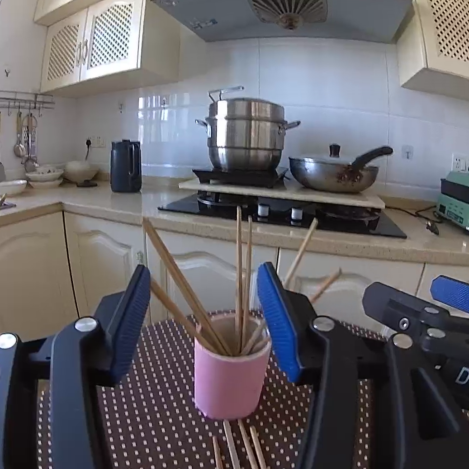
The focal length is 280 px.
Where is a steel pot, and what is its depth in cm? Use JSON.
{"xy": [245, 138], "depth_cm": 88.1}
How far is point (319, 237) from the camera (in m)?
0.650
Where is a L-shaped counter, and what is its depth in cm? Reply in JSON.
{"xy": [109, 209], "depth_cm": 90.4}
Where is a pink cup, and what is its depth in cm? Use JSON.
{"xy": [229, 377], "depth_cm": 23.5}
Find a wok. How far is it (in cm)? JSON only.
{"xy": [333, 171], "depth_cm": 74.8}
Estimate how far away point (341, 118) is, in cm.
106.9
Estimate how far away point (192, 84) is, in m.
1.325
